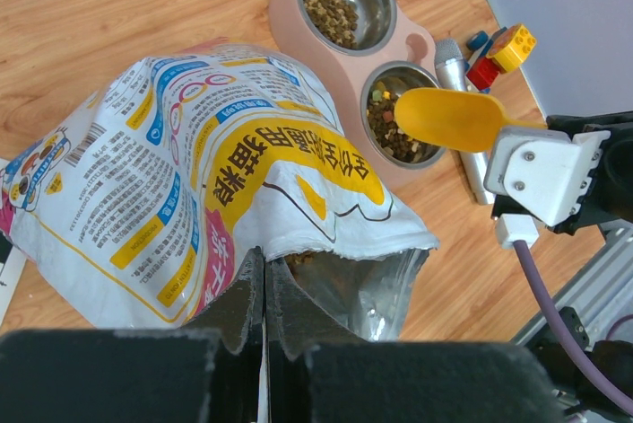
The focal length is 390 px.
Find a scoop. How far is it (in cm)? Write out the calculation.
Pixel: (453, 119)
Opposite edges: (466, 150), (473, 92)
Size in the image = √((473 − 466)² + (150 − 92)²) = 58 px
Physical size ≈ 5.7 cm
Depth = focal length × physical size / size in the image = 390 × 5.7 / 58 = 38.3 cm
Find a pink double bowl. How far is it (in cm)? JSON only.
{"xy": [392, 57], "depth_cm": 47.0}
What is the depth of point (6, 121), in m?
0.373
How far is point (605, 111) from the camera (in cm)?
61.3
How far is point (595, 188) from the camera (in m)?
0.267
